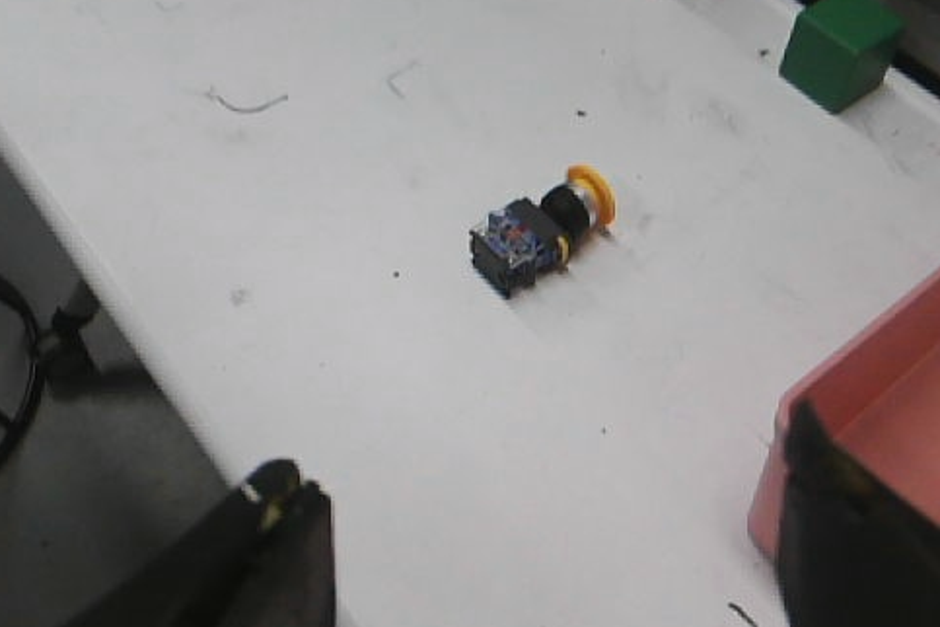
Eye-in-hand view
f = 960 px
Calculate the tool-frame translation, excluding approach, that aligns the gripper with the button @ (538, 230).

2 mm left, 89 mm down.

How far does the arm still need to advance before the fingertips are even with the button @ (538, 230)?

373 mm forward.

